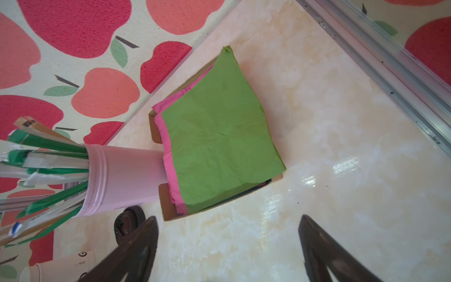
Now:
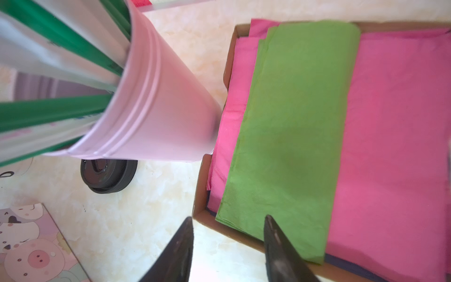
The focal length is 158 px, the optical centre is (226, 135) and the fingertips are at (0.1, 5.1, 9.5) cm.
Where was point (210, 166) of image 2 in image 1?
[169, 190]
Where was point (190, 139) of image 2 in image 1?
[147, 180]
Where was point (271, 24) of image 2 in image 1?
[161, 103]
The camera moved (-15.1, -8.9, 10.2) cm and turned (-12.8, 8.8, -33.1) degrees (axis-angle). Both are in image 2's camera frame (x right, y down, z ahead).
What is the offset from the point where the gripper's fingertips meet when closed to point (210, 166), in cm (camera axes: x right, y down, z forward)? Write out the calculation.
Same point in image 1: (169, 190)
Lens distortion: small
With the camera's turn undone = (169, 190) rotated by (12.8, -8.8, 33.1) degrees = (130, 109)
Parallax in x = 130 - 210 = -80 px
Pixels from centre = 130 - 226 = -96 px
Depth = (focal length * move right - pixels from centre * move ahead) / parallax = (158 * (-15.1) - (-96) * 10.2) / (-80) = (-2385.8 - (-979.2)) / (-80) = -1406.6 / (-80) = 17.6 cm
Right of the camera ~ -1.8 cm
Down from the camera ~ 3.2 cm
Offset = (right, down, depth) - fingertips = (-1.8, 3.2, 17.6) - (0.1, 5.1, 9.5) = (-1.9, -1.9, 8.1) cm
Between the fingers? no
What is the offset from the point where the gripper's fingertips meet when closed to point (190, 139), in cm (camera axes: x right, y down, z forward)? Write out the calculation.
Same point in image 1: (147, 180)
Lens distortion: small
With the camera's turn undone = (147, 180) rotated by (12.8, -8.8, 33.1) degrees = (112, 86)
Parallax in x = 112 - 190 = -78 px
Pixels from centre = 112 - 226 = -114 px
Depth = (focal length * move right - pixels from centre * move ahead) / parallax = (158 * (-15.1) - (-114) * 10.2) / (-78) = (-2385.8 - (-1162.8)) / (-78) = -1223 / (-78) = 15.7 cm
Right of the camera = (x - centre x) * depth / focal length = (190 - 226) * 15.7 / 158 = -3.6 cm
Down from the camera = (y - centre y) * depth / focal length = (139 - 135) * 15.7 / 158 = 0.4 cm
Offset = (right, down, depth) - fingertips = (-3.6, 0.4, 15.7) - (0.1, 5.1, 9.5) = (-3.7, -4.7, 6.2) cm
Between the fingers? no
